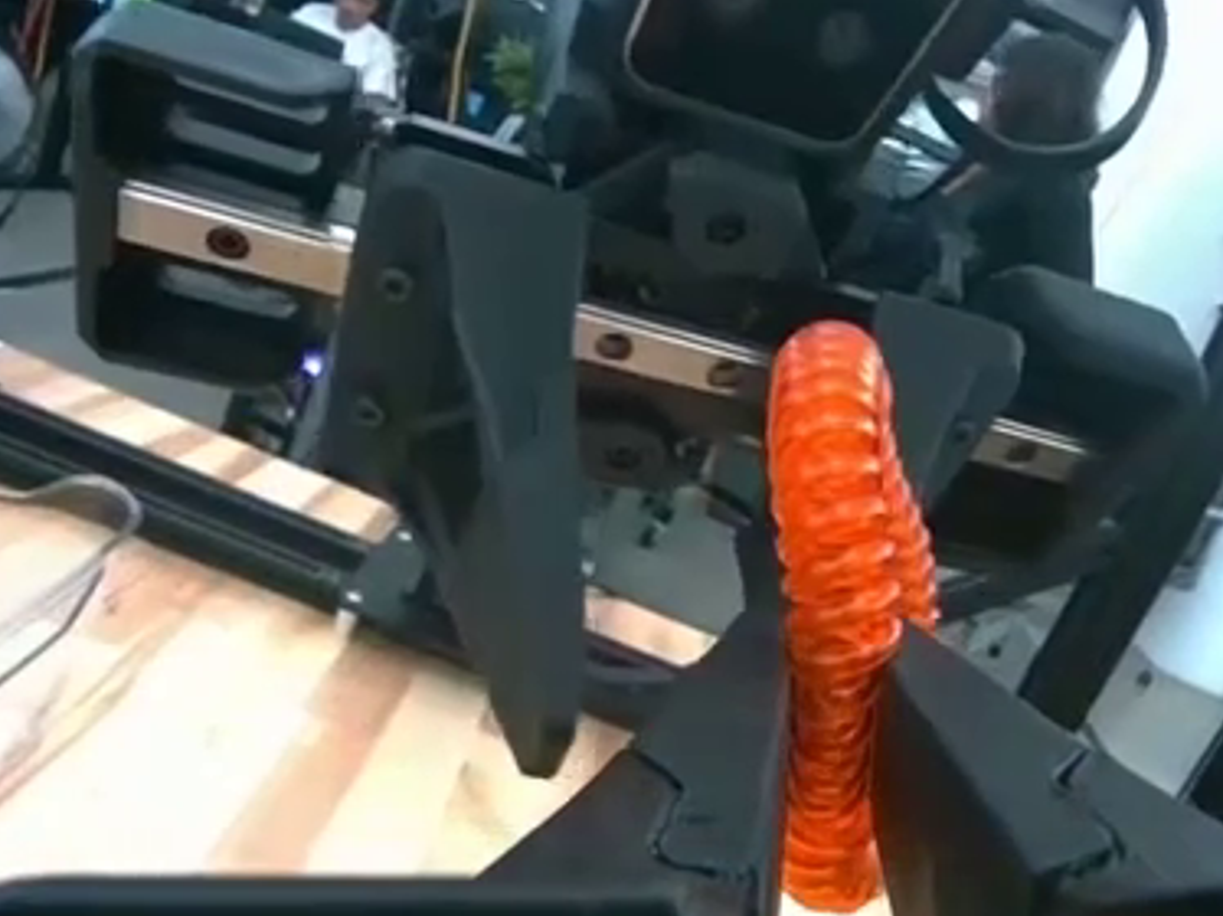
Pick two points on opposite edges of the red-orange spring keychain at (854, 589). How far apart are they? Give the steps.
Actual span ≈ 5.6 cm
Edges: (844, 324), (866, 899)
Apparent span = √((866 - 844)² + (899 - 324)²) = 575 px
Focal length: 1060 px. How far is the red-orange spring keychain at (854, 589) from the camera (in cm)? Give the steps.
Distance from the camera = focal length · actual span / apparent span = 1060 · 5.6 / 575 = 10.3 cm
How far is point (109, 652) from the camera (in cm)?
51.3
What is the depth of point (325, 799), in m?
0.484
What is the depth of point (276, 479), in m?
0.748
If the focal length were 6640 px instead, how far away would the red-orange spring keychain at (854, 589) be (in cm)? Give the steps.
Distance from the camera = focal length · actual span / apparent span = 6640 · 5.6 / 575 = 64.7 cm
